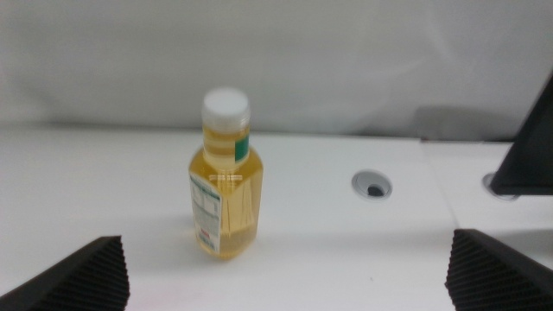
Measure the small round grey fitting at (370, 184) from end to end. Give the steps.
Actual span ≈ 5.7 cm
Opposite edges: (351, 182), (391, 187)
Apparent span = √((391 - 351)² + (187 - 182)²) = 40 px
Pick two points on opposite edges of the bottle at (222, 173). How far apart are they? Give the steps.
Actual span ≈ 6.8 cm
Opposite edges: (189, 173), (262, 173)
Apparent span = 262 - 189 = 73 px
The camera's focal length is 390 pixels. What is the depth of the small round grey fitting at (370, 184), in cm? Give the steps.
Depth = focal length × actual span / apparent span = 390 × 5.7 / 40 = 55.6 cm
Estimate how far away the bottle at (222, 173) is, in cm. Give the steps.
Depth = focal length × actual span / apparent span = 390 × 6.8 / 73 = 36.3 cm
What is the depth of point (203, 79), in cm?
54.8
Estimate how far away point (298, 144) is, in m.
0.588
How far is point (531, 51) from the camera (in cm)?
57.4
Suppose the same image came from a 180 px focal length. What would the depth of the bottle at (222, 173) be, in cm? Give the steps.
Depth = focal length × actual span / apparent span = 180 × 6.8 / 73 = 16.8 cm
